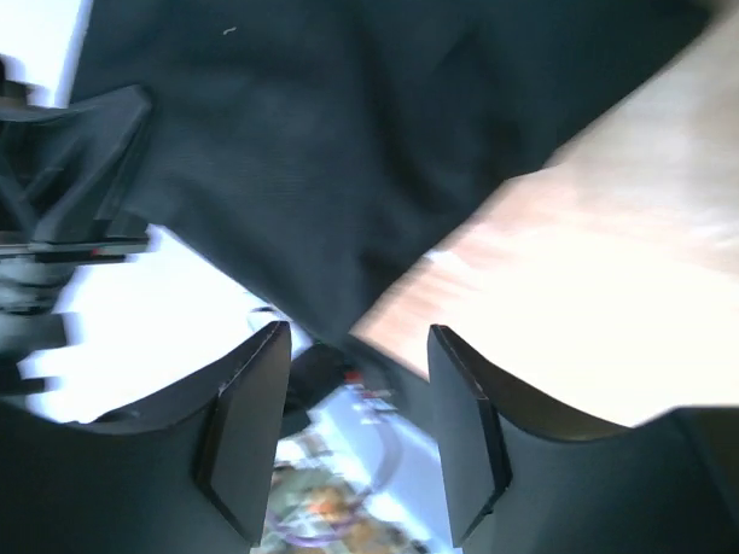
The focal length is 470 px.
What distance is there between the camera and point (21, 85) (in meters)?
0.284

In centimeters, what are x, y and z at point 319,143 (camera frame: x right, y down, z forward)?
(-2.0, -5.3, 18.7)

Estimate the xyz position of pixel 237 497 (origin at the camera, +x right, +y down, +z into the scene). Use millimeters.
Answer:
(-25, 42, 90)

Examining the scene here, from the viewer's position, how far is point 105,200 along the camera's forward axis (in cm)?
21.4

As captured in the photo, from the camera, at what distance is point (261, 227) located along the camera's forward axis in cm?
20.2

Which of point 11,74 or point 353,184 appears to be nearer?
point 353,184

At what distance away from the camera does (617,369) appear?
8.55 inches

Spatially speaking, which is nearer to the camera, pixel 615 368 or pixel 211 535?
pixel 211 535

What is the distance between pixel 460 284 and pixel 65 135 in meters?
0.215

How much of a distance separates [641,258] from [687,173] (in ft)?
0.128

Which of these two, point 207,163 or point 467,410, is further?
point 207,163

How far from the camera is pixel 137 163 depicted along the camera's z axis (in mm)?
207

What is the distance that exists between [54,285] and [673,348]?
307 mm

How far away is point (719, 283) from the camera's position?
0.513 ft

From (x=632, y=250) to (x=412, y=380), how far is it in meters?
0.276

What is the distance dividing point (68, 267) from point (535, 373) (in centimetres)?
26.5

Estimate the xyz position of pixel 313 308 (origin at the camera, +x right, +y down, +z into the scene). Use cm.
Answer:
(-2.5, 1.4, 21.0)

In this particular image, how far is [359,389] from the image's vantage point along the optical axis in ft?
1.825

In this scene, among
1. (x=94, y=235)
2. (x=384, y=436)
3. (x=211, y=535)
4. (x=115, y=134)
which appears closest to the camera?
(x=211, y=535)

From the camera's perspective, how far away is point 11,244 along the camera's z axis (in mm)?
207

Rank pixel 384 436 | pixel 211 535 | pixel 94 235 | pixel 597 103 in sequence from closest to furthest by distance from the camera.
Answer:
pixel 211 535 → pixel 597 103 → pixel 94 235 → pixel 384 436

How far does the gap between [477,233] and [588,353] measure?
7.8 cm

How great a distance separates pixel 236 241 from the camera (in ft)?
0.678
